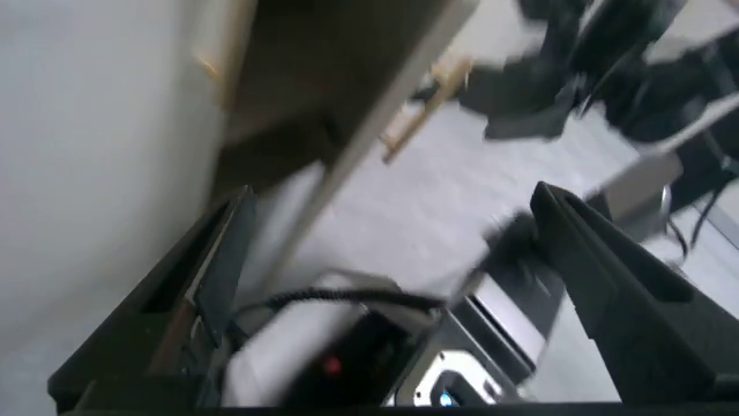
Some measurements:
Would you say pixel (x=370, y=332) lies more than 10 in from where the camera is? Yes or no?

Yes

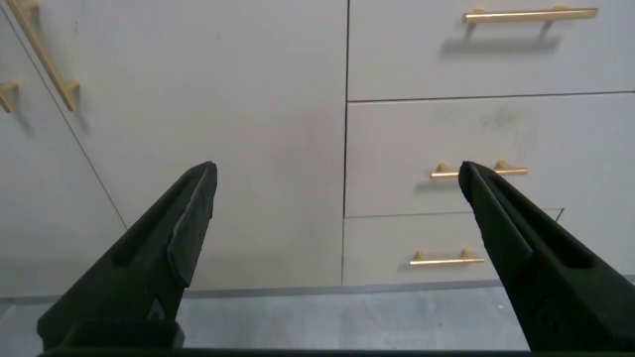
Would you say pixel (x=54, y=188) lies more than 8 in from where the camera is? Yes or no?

Yes

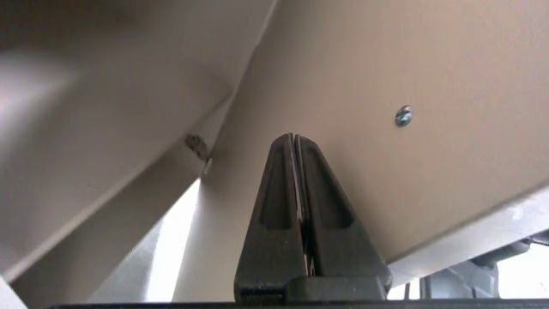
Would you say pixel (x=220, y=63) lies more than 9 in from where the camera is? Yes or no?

Yes

